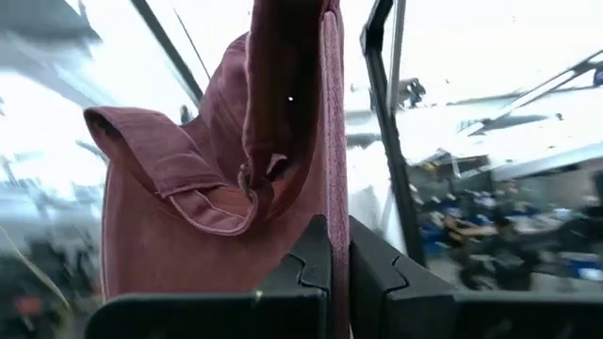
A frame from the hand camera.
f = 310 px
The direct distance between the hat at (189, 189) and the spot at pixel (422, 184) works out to 5.52m.
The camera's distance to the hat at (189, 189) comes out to 0.19m.
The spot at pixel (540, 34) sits 3.23m from the camera.
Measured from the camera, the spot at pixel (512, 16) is 3.01m away.
